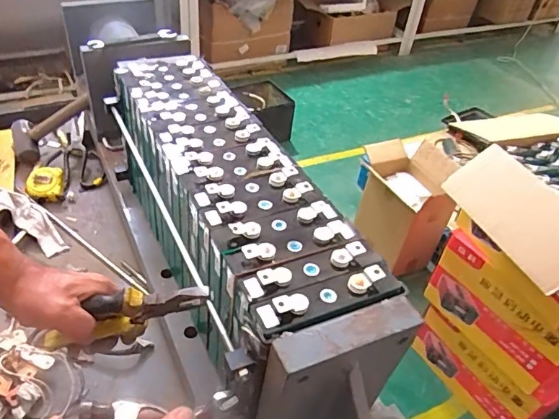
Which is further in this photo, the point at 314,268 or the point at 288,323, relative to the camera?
the point at 314,268

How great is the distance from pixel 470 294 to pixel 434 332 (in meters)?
0.230

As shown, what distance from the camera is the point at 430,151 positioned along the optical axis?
5.728 ft

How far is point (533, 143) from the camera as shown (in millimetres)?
1165

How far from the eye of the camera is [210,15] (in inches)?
104.63

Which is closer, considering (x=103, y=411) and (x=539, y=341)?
(x=103, y=411)

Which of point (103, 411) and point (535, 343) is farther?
point (535, 343)

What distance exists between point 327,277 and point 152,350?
1.223 feet

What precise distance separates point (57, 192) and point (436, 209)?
1.172 meters

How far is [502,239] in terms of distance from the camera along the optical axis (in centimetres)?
100.4

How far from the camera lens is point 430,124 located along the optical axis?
9.076ft

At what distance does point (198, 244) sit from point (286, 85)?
2.386 m

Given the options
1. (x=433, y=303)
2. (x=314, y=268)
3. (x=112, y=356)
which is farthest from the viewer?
(x=433, y=303)

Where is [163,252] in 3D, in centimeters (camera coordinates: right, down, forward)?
(-18.2, 6.7, 69.3)

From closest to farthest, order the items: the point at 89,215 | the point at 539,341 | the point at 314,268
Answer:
1. the point at 314,268
2. the point at 89,215
3. the point at 539,341

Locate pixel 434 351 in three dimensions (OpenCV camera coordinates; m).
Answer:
(0.468, 0.440, 1.445)

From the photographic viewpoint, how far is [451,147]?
84.39 inches

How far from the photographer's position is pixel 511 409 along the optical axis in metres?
1.251

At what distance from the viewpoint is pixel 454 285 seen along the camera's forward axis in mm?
1273

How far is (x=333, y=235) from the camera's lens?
1.460 feet

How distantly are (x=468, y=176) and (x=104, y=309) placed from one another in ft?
3.079

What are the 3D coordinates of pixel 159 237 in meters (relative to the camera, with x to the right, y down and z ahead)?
(-0.191, 0.046, 0.706)

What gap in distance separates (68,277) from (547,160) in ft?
3.593
